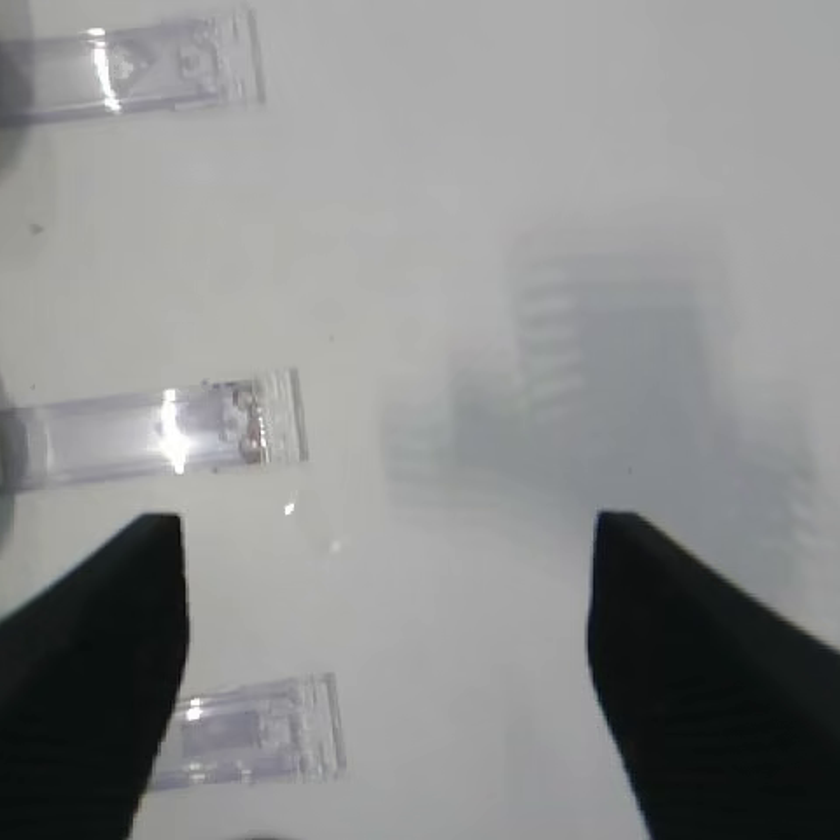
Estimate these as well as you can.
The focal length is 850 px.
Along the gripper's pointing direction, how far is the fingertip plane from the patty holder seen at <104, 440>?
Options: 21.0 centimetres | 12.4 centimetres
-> 21.0 centimetres
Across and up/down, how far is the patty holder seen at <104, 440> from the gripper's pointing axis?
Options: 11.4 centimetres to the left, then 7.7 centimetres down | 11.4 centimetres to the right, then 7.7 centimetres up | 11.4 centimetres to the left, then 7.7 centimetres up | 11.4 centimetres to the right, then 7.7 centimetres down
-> 11.4 centimetres to the left, then 7.7 centimetres down
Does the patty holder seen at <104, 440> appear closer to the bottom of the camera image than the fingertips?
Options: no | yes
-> no
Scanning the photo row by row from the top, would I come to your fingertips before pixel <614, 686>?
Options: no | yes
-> yes
